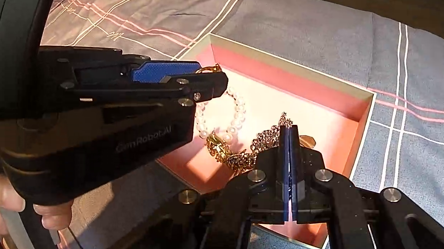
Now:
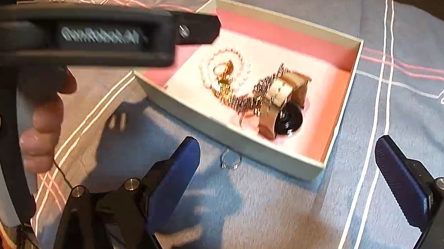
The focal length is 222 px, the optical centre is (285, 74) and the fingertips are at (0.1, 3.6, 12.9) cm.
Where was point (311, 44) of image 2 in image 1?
[319, 91]
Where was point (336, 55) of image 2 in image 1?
[346, 105]
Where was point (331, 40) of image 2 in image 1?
[341, 90]
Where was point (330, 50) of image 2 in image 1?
[340, 99]
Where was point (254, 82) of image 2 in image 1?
[251, 135]
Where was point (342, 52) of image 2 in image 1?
[353, 103]
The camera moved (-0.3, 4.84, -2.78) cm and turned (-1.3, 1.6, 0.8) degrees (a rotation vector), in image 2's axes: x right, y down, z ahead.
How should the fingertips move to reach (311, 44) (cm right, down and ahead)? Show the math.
Match in image 1: (319, 91)
Lens distortion: small
Corrected for the turn = (319, 91) rotated by (1.3, -1.6, -0.8) degrees = (313, 85)
Parallax in y = 85 − 44 = 41 px
Pixels from centre = 85 − 74 = 11 px
Depth = (focal length × move down − pixels from centre × move ahead) / parallax = (222 × 4.84 − 11 × (-2.78)) / 41 = (1074.48 − (-30.58)) / 41 = 1105.06 / 41 = 27.0 cm
Right of the camera = (x − centre x) × depth / focal length = (311 − 285) × 27.0 / 222 = 3.2 cm
Down from the camera = (y − centre y) × depth / focal length = (44 − 74) × 27.0 / 222 = -3.6 cm
Offset = (right, down, depth) − fingertips = (3.2, -3.6, 27.0) − (0.1, 3.6, 12.9) = (3.1, -7.2, 14.1) cm
Would the fingertips close on that exact spot? no
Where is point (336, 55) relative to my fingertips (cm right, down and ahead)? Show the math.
Match in image 1: (346, 105)
Lens distortion: small
Corrected for the turn = (346, 105) rotated by (1.3, -1.6, -0.8) degrees = (340, 99)
Parallax in y = 99 − 55 = 44 px
Pixels from centre = 99 − 74 = 25 px
Depth = (focal length × move down − pixels from centre × move ahead) / parallax = (222 × 4.84 − 25 × (-2.78)) / 44 = (1074.48 − (-69.5)) / 44 = 1143.98 / 44 = 26.0 cm
Right of the camera = (x − centre x) × depth / focal length = (336 − 285) × 26.0 / 222 = 6.0 cm
Down from the camera = (y − centre y) × depth / focal length = (55 − 74) × 26.0 / 222 = -2.2 cm
Offset = (right, down, depth) − fingertips = (6.0, -2.2, 26.0) − (0.1, 3.6, 12.9) = (5.9, -5.8, 13.1) cm
Would the fingertips close on that exact spot? no
